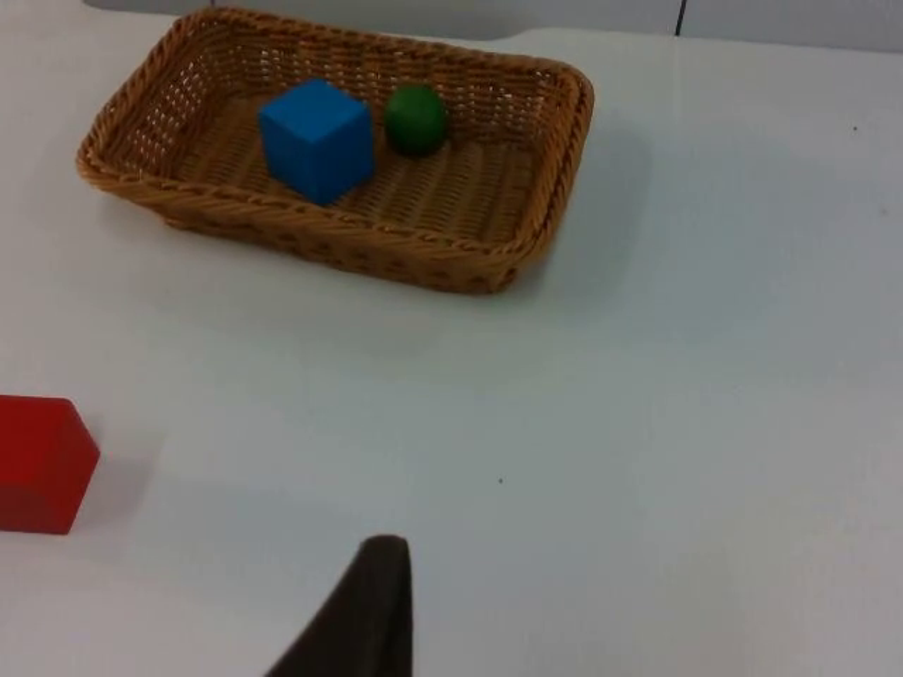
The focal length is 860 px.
Judging by true size rather than image size, which is smaller: the basket @ (466, 263) or the green ball? Answer: green ball
To land on the blue cube @ (316, 138), should the basket @ (466, 263) move up or down on screen? Answer: up
Which way sideways should the blue cube @ (316, 138) move so that it sits halfway across the photo horizontally? Answer: right
Where is the basket @ (466, 263) vertically in the frame compared to the green ball, up or down? Answer: down
In the photo, is the blue cube @ (316, 138) right or left of the basket @ (466, 263)? Answer: left
